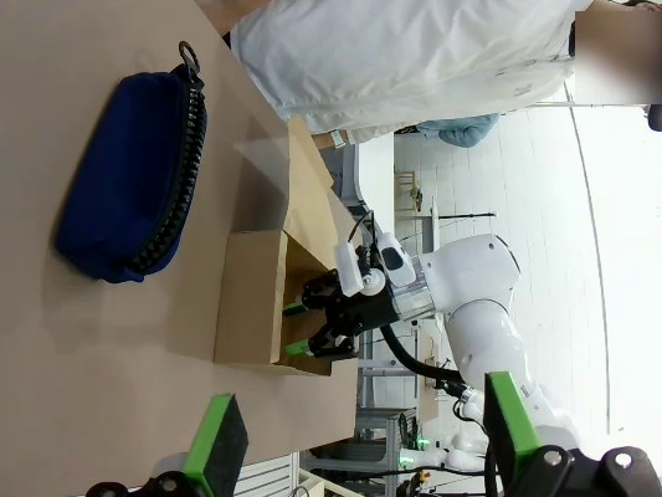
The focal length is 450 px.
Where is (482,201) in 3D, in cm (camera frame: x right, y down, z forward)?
(155.4, -48.9, 444.9)

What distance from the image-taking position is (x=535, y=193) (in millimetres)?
4279

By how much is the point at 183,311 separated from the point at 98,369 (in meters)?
0.151

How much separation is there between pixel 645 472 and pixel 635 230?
477.1cm

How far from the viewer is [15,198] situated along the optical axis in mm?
298

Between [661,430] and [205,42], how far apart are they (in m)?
4.617

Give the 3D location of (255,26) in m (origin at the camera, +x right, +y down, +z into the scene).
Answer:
(-0.141, -0.403, 0.747)

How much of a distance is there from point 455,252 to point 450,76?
1.181ft

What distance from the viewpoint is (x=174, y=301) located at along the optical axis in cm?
50.4

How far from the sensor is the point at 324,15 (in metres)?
0.711

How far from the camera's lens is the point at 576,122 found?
4319 millimetres

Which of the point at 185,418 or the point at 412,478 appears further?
the point at 412,478

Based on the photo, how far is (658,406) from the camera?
3253mm

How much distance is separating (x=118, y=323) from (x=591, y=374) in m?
4.308

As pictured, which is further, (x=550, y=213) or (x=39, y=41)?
(x=550, y=213)

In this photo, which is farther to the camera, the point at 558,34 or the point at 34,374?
the point at 558,34

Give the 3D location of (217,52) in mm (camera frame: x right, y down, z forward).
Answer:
(-165, -282, 597)

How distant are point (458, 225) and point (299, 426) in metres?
3.890

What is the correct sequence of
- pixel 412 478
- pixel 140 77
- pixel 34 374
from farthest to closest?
1. pixel 412 478
2. pixel 140 77
3. pixel 34 374

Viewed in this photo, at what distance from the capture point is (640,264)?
3.706 m

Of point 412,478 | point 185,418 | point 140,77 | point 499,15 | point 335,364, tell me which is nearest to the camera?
point 140,77

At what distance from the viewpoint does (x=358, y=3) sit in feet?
2.272

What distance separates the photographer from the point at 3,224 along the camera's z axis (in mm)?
287
